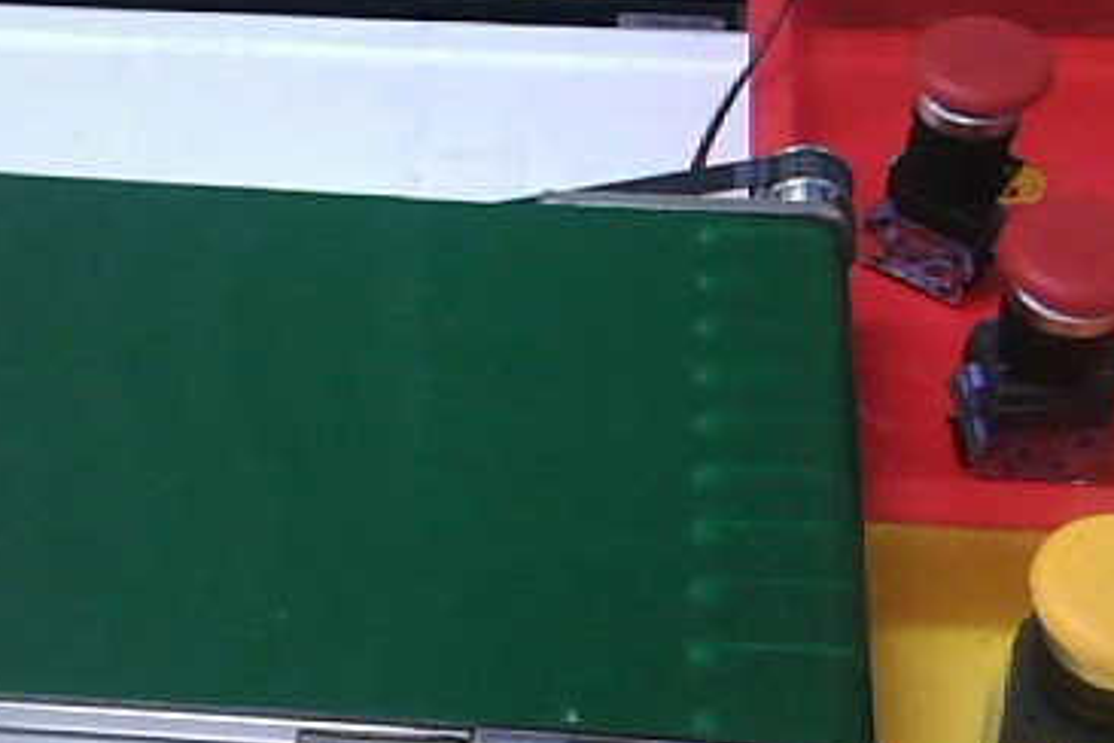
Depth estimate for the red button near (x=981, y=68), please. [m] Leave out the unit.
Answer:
0.395
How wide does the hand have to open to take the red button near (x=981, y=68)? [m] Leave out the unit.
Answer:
0.036
